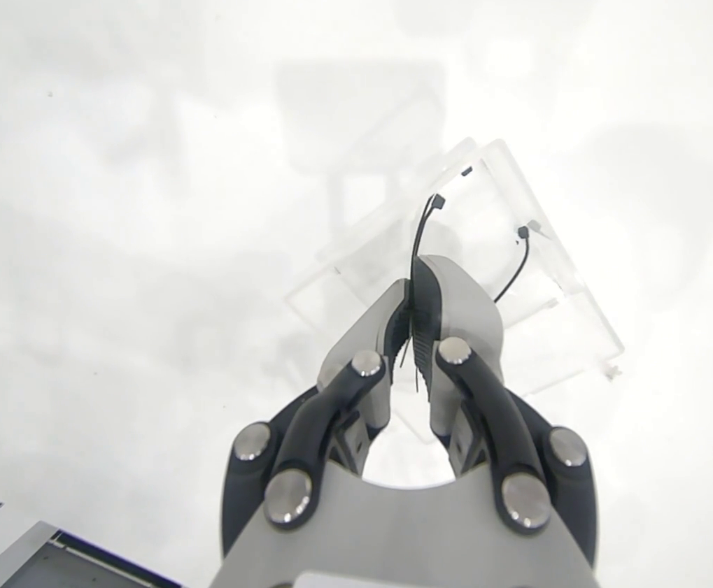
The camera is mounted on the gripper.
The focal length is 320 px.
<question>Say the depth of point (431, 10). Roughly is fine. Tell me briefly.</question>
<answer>Seen from the camera, point (431, 10) lies at a depth of 104 mm.</answer>
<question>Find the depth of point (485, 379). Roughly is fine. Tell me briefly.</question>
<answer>Point (485, 379) is at a depth of 75 mm.</answer>
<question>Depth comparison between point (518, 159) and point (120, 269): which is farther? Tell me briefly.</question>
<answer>For point (518, 159) versus point (120, 269), the deeper object is point (120, 269).</answer>
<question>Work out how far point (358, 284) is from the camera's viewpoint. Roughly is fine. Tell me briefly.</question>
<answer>Point (358, 284) sits 159 mm from the camera.</answer>
